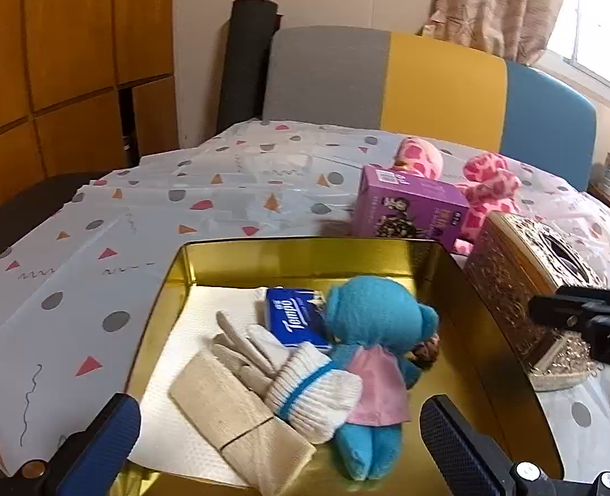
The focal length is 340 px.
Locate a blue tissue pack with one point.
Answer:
[294, 320]

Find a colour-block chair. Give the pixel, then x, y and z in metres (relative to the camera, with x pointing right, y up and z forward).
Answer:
(394, 74), at (0.280, 0.539, 0.938)

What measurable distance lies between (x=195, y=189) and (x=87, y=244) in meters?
0.20

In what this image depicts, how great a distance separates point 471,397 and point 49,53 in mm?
1168

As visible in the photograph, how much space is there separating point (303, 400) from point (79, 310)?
0.887ft

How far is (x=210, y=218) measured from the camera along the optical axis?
1.566ft

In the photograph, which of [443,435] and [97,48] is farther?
[97,48]

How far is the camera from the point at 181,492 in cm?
16.9

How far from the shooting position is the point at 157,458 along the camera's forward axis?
0.18 metres

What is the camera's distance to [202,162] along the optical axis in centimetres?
66.3

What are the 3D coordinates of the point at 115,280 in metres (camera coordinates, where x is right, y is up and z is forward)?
(-0.221, -0.033, 0.357)

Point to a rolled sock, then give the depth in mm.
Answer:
[316, 398], 197 mm

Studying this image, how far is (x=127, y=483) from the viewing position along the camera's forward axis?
154mm

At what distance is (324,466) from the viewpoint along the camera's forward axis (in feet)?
0.65

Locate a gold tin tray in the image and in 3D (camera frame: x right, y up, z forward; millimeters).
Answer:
[311,256], at (6, -8, 360)

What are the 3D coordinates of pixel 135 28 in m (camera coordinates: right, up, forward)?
(-0.594, 0.849, 0.974)

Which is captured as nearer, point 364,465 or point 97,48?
point 364,465

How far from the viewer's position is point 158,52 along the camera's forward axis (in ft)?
3.79

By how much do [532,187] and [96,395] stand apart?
93.6 centimetres

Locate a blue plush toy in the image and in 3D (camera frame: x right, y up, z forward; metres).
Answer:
(372, 331), at (0.049, -0.059, 0.239)

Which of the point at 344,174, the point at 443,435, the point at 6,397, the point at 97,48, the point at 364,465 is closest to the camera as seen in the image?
the point at 443,435

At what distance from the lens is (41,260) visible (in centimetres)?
38.6

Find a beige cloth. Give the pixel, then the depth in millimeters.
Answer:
(227, 415), 197 millimeters
